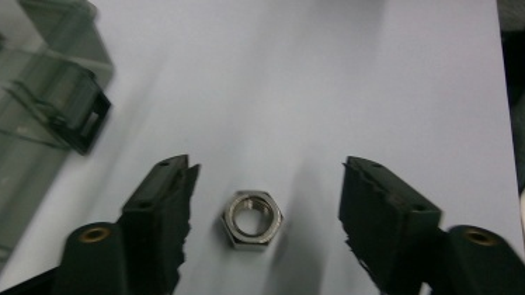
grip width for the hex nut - 2 centimeters.
